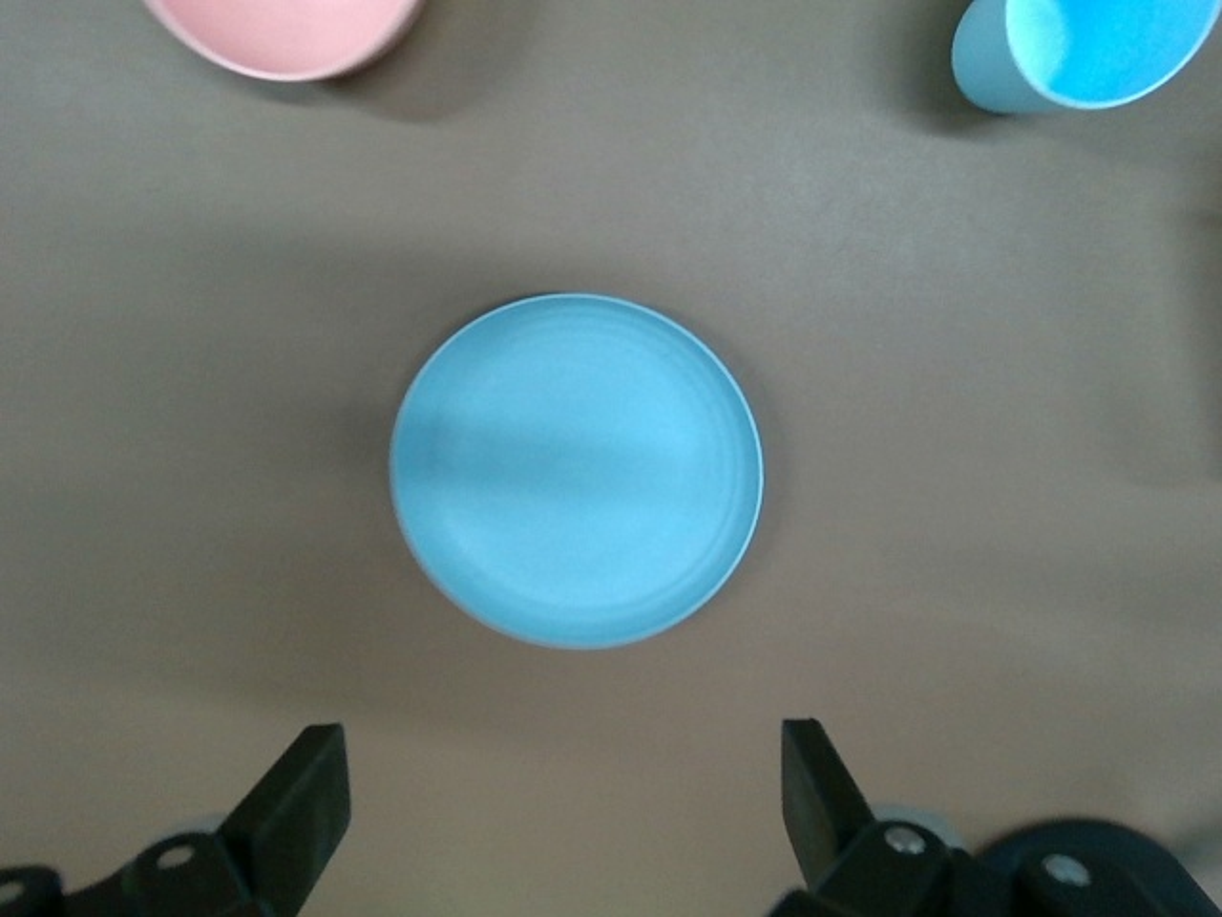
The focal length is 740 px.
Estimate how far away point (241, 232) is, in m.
0.392
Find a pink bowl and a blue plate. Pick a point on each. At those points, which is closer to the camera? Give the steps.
Pink bowl: at (270, 39), depth ≈ 34.7 cm
Blue plate: at (579, 463), depth ≈ 41.9 cm
Comparison: 34.7 < 41.9
Closer to the camera: pink bowl
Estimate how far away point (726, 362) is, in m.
0.400
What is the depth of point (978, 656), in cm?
44.3
